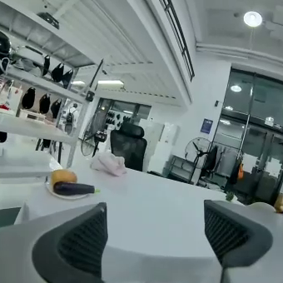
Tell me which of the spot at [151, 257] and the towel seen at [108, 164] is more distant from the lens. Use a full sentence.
Measured from the camera, the farther of the spot at [151, 257] and the towel seen at [108, 164] is the towel seen at [108, 164].
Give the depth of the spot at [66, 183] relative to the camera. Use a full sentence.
The estimated depth of the spot at [66, 183] from the camera is 35.2cm.
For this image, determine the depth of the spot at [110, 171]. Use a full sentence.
In this image, the depth of the spot at [110, 171] is roughly 63.9cm.
